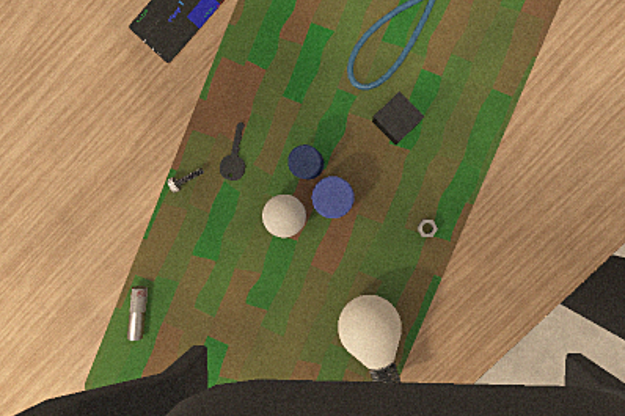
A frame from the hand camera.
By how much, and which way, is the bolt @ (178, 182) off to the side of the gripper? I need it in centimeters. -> Left: 18 centimeters
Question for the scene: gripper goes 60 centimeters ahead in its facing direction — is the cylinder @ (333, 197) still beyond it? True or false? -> False
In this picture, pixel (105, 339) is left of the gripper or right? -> Left
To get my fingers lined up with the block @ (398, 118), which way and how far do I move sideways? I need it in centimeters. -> Right: 3 centimeters
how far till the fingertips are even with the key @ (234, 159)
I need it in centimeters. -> Approximately 30 centimeters
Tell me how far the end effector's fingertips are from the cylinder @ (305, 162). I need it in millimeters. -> Approximately 281 millimeters
